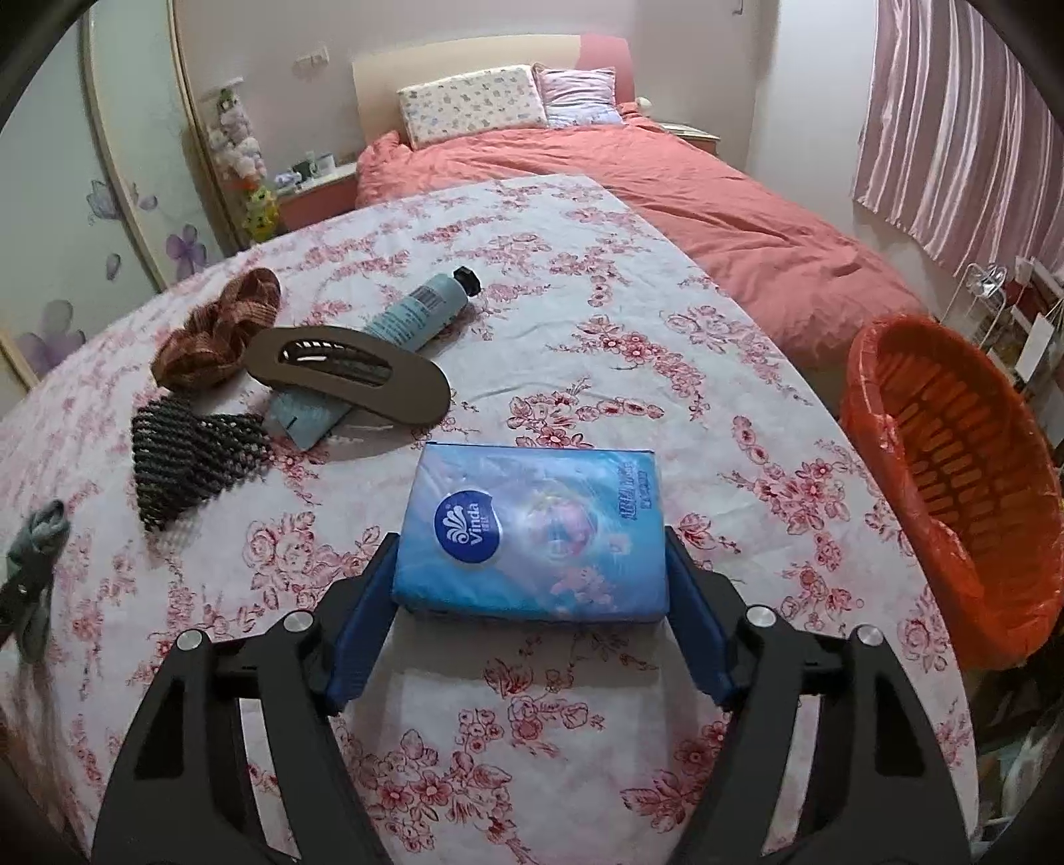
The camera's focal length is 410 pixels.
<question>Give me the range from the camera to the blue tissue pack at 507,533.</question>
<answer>10.4 cm</answer>
